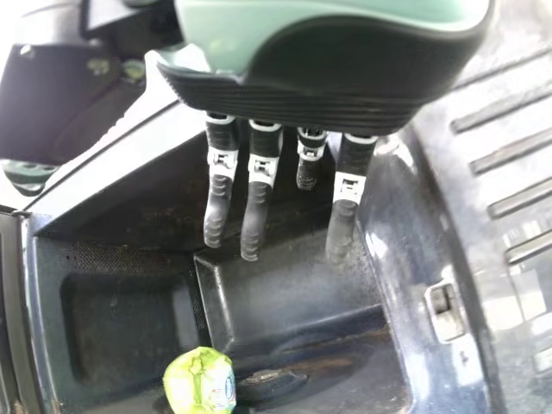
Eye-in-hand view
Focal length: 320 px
### what depth is the surface at (34, 259) at
Estimated at 0.247 meters.

### What distance separates the surface at (192, 151) from the camera?
It's 0.222 meters away.

### For the surface at (153, 122) and the surface at (136, 319), which is farther from the camera?
My answer is the surface at (136, 319).

